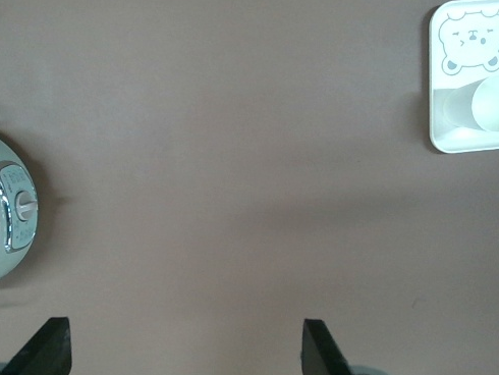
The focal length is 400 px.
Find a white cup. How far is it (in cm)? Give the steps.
Location: (491, 104)
Edges: (485, 78), (485, 130)
Size in pixels = 130 - 78 = 52 px
Actual size ~ 6.8 cm
Distance from the camera = focal length * actual size / size in pixels = 400 * 6.8 / 52 = 52.3 cm
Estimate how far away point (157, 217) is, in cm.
61.9
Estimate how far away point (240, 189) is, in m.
0.61
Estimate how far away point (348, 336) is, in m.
0.66
